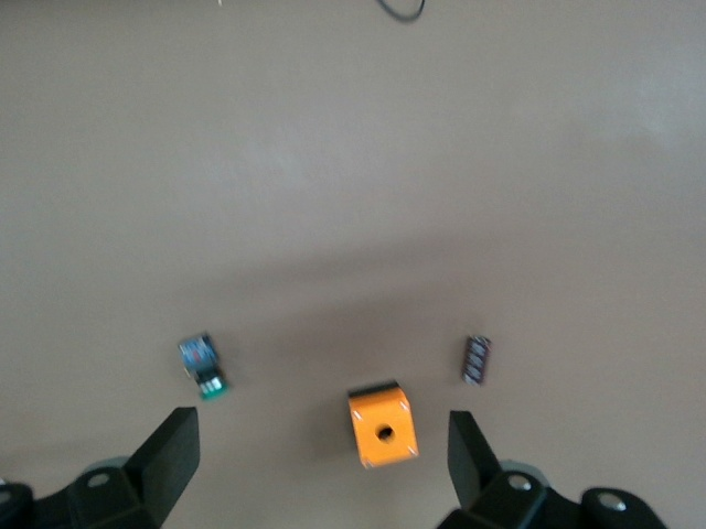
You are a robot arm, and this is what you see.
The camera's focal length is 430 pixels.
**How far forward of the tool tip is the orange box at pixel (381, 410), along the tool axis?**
approx. 35.0 centimetres

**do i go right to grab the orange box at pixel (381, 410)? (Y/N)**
Y

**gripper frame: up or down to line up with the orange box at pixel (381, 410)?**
down

